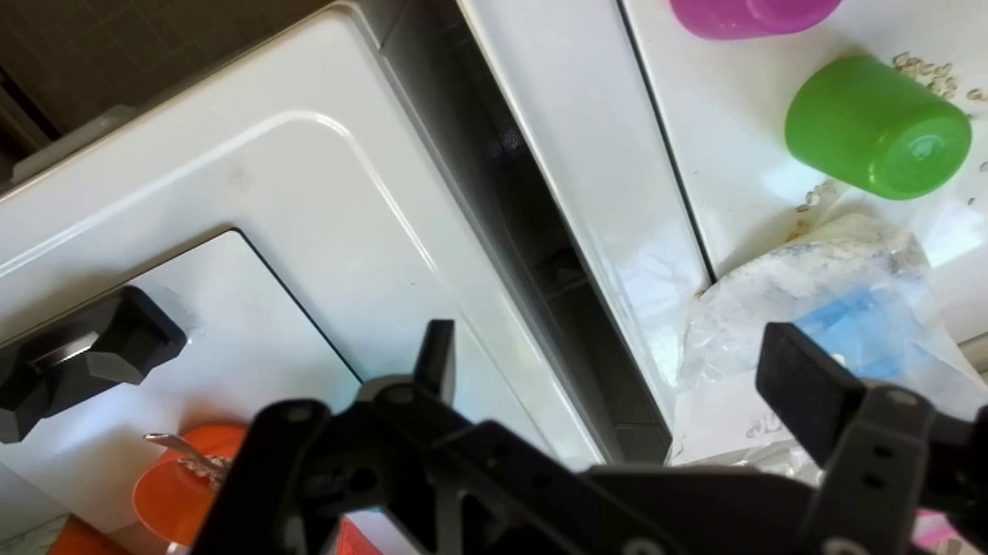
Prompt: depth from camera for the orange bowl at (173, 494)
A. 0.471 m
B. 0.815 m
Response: A.

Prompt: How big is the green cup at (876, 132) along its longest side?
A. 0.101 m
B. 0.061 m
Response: A.

